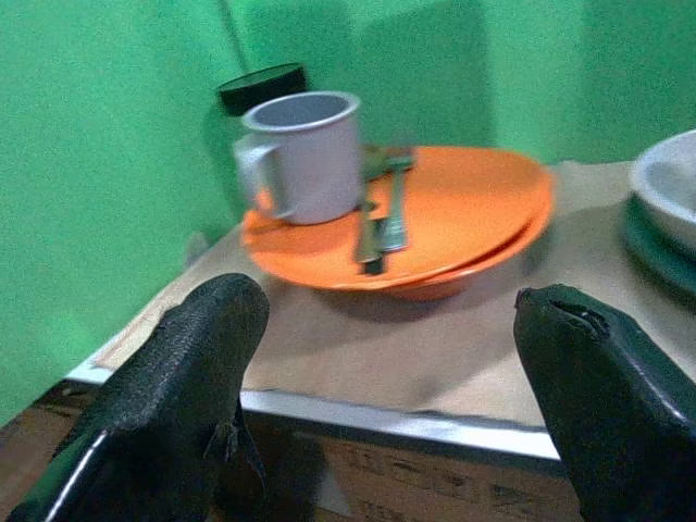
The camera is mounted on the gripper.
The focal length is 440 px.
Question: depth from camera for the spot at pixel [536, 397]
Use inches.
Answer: 3.6 in.

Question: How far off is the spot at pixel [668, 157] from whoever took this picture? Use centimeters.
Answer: 30.3 cm.

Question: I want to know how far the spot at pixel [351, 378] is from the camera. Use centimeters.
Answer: 28.7 cm.

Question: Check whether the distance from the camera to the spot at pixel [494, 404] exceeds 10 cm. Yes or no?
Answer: Yes.

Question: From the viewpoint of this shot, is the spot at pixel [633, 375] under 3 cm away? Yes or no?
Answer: No.

